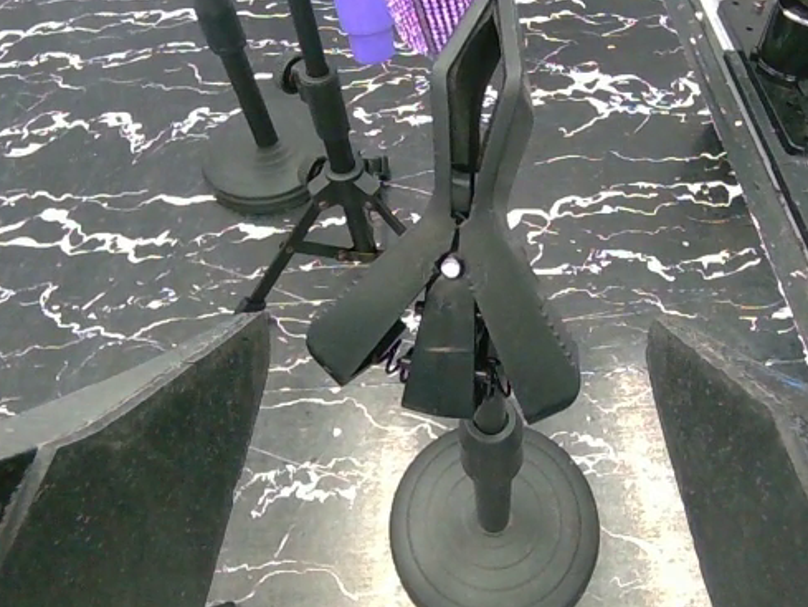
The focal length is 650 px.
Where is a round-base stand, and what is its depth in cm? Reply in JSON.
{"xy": [508, 584], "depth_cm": 32.5}
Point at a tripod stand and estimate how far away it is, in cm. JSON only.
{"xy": [342, 181], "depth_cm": 36.2}
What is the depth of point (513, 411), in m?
0.229
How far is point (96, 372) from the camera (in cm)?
40.7
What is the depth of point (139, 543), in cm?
9.1
